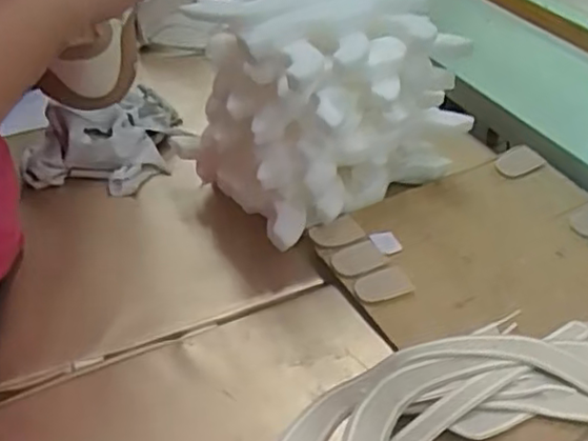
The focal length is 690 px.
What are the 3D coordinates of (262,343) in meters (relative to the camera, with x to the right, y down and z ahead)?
(-0.023, 0.094, 0.539)

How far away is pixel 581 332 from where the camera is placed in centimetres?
51.5

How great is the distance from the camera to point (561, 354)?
500 millimetres

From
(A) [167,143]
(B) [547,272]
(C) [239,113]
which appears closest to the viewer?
(B) [547,272]

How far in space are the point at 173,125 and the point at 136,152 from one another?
0.227ft

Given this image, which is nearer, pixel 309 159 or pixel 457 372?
pixel 457 372

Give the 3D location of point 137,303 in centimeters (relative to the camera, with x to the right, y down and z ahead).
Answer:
(-12.7, 6.8, 58.5)

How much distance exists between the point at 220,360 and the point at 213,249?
0.132m

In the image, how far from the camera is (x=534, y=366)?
0.489m

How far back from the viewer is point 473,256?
0.594 meters

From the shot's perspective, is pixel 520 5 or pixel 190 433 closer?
pixel 190 433

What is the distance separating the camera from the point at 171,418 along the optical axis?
0.490 meters

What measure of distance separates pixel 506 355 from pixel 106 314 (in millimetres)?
319

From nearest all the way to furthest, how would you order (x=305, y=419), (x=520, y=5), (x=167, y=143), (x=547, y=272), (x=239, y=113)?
(x=305, y=419) < (x=547, y=272) < (x=239, y=113) < (x=167, y=143) < (x=520, y=5)

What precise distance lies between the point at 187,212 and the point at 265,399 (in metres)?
0.254

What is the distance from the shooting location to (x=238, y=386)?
0.507 meters

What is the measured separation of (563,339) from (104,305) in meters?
0.367

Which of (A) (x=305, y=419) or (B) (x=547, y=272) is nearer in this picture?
(A) (x=305, y=419)

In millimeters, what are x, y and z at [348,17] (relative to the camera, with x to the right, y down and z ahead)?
(50, -187, 628)

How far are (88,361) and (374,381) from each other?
217 mm

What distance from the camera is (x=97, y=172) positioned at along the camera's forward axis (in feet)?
2.346

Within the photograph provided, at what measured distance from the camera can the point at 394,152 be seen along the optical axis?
629 mm

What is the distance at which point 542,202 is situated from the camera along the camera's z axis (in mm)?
646
